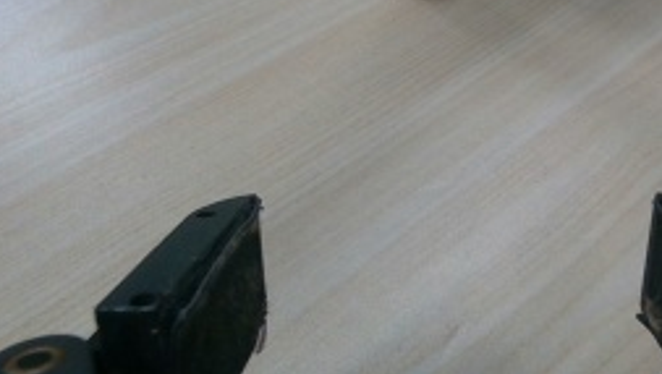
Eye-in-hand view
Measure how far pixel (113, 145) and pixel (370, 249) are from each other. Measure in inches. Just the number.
3.4
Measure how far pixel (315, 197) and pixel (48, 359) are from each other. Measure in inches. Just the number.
3.9
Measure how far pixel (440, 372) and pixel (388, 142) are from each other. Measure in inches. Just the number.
2.8
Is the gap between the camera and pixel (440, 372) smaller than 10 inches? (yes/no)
yes
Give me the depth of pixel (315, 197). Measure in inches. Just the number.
6.4
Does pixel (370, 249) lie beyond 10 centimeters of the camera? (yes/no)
yes
